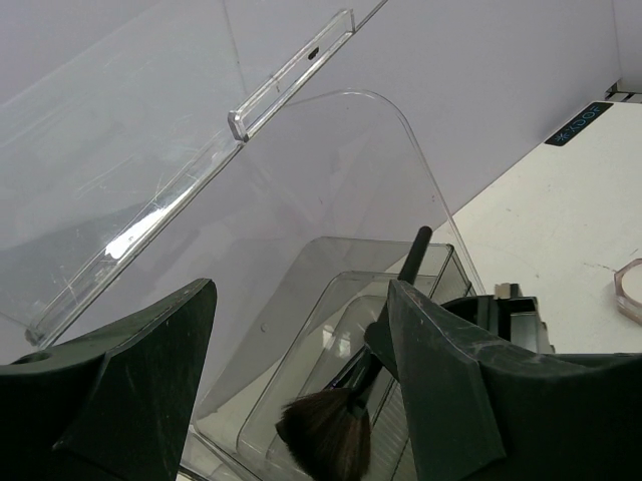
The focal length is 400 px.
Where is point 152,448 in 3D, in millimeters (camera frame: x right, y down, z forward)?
(-40, 51, 96)

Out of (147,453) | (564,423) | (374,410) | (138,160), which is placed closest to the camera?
(564,423)

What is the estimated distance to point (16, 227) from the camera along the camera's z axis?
0.355 metres

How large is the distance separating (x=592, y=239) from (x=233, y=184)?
1.366 ft

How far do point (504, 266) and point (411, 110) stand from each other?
234 mm

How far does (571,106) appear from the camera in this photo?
0.625 metres

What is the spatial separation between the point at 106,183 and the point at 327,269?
0.252m

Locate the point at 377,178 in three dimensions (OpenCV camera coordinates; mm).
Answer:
(56, -57, 346)

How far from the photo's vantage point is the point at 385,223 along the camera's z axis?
383 millimetres

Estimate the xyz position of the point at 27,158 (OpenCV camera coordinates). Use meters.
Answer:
(-0.255, -0.076, 0.347)

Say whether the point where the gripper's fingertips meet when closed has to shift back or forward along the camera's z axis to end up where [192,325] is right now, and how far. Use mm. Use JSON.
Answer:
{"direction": "back", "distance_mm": 24}

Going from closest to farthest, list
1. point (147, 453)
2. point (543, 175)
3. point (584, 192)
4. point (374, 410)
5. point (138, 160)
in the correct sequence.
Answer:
point (147, 453) < point (374, 410) < point (138, 160) < point (584, 192) < point (543, 175)

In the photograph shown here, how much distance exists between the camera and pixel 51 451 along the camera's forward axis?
64mm

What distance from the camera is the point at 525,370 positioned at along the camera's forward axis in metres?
0.063

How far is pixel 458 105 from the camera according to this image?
0.541 m

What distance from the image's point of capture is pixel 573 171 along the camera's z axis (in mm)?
546

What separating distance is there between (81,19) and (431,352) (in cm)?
39.3

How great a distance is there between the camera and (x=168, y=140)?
409 millimetres

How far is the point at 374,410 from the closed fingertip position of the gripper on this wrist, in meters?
0.178

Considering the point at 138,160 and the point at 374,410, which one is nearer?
the point at 374,410

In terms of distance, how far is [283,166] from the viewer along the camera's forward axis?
38.5 cm

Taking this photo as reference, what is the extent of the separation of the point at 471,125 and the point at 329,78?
0.774ft

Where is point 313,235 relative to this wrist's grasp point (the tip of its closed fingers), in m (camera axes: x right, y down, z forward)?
(0.005, -0.026, 0.295)

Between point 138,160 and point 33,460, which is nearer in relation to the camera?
point 33,460

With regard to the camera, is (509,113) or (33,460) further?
(509,113)

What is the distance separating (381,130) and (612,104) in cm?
51.7

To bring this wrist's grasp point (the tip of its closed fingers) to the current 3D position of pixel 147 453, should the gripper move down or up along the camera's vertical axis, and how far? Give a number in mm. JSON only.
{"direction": "down", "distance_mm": 33}
